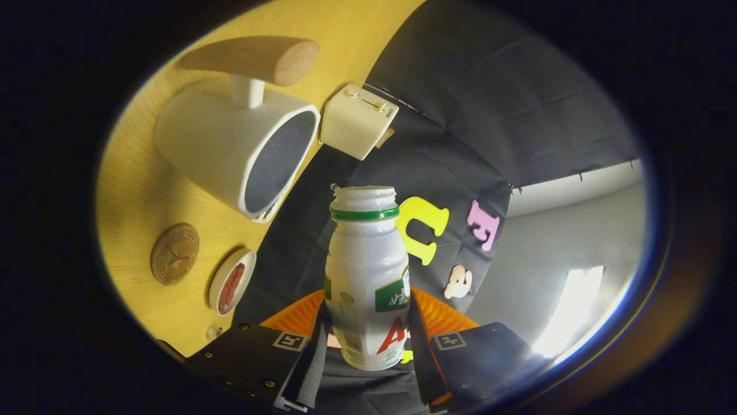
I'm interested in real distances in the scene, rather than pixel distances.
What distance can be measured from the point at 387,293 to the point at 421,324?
0.03 m

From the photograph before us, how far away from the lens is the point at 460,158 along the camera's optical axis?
1.15 metres

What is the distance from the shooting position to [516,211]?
5.700 feet

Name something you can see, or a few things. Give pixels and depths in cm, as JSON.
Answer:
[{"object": "capless white plastic bottle", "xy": [368, 276], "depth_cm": 9.6}]

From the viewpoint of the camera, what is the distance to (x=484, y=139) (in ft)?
3.24

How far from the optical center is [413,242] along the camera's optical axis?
0.96 m

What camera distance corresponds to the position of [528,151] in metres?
0.88

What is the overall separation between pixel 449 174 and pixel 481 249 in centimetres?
64.5

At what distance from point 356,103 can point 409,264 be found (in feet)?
2.79

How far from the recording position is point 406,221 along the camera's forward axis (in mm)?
971

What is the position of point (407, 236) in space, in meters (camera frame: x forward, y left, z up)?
(0.957, -0.173, -0.125)

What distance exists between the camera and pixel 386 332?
10.2 centimetres

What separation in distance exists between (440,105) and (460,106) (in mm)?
120

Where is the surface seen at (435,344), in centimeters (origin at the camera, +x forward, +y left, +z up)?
(6.2, -2.8, -6.7)

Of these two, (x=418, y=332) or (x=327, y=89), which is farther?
(x=327, y=89)

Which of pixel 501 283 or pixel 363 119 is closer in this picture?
pixel 363 119

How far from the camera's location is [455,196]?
1137 mm

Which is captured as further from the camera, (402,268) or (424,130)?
(424,130)
